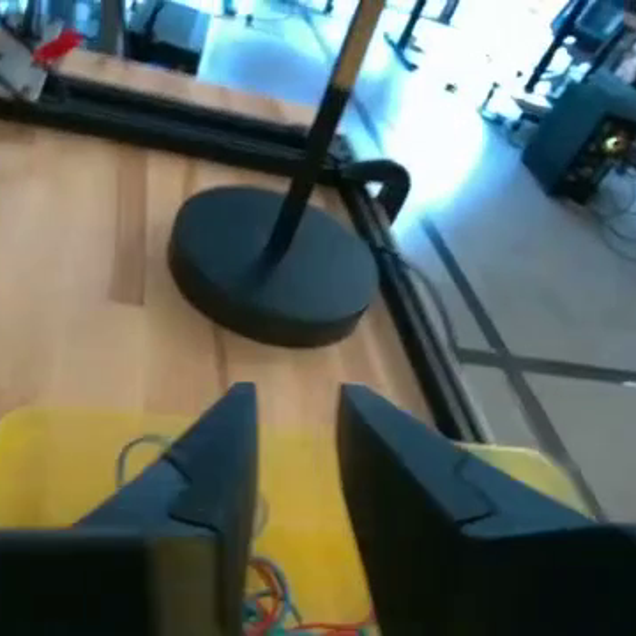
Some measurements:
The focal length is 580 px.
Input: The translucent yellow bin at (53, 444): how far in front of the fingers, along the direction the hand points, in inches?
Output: 3.8
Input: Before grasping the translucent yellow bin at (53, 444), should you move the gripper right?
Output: no
